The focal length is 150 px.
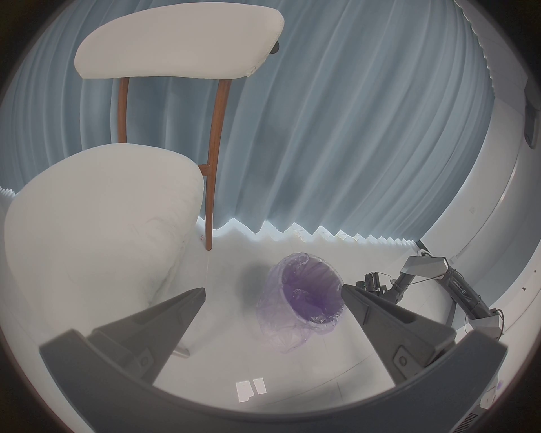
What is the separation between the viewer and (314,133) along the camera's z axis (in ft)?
1.701

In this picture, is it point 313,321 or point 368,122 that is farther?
point 368,122

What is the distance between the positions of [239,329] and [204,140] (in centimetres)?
69.1

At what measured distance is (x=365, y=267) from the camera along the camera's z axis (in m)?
0.874

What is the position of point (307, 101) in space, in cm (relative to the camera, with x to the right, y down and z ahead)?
(11.8, -37.1, 38.2)

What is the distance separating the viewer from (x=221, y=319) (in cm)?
42.7

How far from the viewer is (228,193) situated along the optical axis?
614 mm

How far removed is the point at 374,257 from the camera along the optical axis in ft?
3.273

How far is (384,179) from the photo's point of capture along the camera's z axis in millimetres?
726

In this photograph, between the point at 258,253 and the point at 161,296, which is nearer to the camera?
the point at 161,296

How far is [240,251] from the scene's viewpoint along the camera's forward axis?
2.214 feet

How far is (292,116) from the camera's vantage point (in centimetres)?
42.7

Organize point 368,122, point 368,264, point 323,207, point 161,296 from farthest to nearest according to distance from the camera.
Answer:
point 368,264 > point 323,207 > point 368,122 > point 161,296

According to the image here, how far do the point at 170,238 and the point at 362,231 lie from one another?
1.256 metres

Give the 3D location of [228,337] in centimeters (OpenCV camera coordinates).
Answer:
(-14.1, 39.9, 38.9)

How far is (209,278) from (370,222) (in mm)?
1141

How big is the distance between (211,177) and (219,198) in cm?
20.7

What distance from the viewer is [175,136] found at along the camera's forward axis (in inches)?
14.96

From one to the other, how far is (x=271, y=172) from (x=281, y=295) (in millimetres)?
436

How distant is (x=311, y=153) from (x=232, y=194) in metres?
0.387

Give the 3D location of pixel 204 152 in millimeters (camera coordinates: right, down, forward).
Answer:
(-259, -251, 510)

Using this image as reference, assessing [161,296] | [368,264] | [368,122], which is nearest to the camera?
[161,296]
